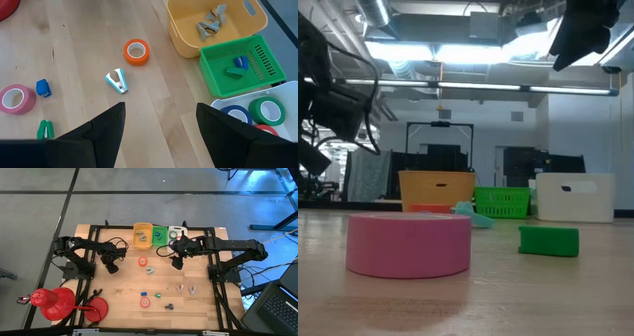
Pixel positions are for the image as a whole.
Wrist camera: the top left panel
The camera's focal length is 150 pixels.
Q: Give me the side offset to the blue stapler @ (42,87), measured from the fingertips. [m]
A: 0.242 m left
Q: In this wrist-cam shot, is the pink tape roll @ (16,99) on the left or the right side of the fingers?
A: left
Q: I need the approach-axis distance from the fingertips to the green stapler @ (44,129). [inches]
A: 6.2 in
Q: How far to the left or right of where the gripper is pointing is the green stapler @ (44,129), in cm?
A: 22.2 cm left
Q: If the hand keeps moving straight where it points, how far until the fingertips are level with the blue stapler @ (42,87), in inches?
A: 8.2 in
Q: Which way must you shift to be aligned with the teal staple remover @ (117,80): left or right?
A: left
